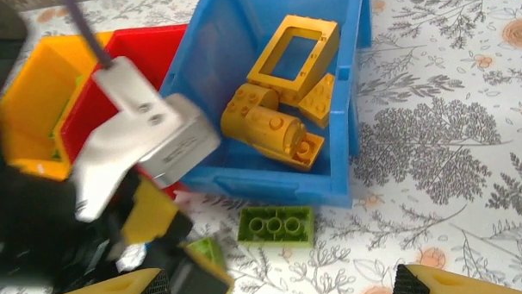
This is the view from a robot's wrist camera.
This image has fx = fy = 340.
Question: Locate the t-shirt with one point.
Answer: Not in frame

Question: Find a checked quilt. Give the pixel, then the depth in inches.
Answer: Checked quilt not visible

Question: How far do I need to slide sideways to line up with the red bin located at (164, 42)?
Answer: Left: 5.1 inches

